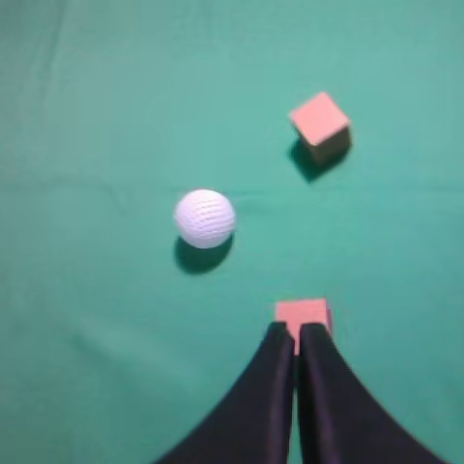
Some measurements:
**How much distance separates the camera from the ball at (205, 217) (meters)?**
about 0.315m

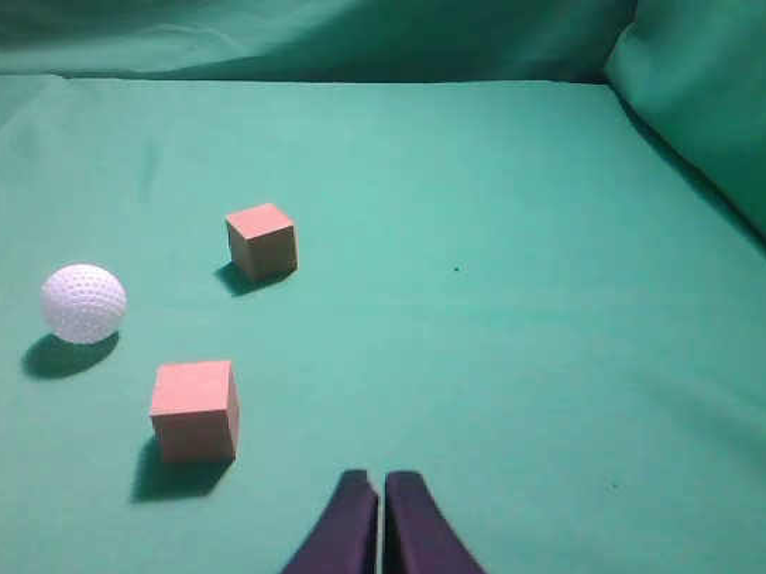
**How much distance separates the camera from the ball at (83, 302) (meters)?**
about 0.330m

